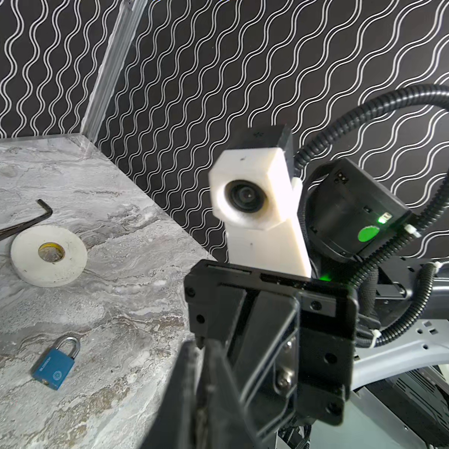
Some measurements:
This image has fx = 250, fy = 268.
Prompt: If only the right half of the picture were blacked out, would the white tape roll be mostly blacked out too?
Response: No

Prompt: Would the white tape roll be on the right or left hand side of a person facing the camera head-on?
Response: Right

